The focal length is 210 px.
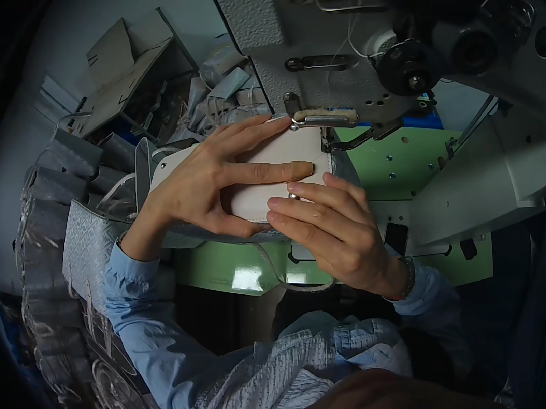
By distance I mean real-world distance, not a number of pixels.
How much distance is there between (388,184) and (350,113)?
0.598m

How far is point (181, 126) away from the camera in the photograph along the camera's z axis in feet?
6.346

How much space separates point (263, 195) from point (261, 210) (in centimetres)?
1.5

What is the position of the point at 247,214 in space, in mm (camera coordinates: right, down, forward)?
(-27, 10, 216)

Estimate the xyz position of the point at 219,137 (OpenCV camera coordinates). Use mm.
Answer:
(-57, -70, 208)

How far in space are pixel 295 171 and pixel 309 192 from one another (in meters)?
0.025

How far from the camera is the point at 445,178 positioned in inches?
12.79

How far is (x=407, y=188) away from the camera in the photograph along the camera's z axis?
1.916 feet

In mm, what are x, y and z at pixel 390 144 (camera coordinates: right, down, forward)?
(414, -215, 641)

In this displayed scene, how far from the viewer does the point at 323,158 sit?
0.192 m

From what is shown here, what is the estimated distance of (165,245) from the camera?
1.756 feet

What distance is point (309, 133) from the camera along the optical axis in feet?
0.667

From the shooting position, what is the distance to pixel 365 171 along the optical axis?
2.081 ft

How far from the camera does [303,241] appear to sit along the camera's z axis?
0.551 feet

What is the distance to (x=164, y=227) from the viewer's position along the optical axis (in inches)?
8.55

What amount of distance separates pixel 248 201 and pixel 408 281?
0.217 meters
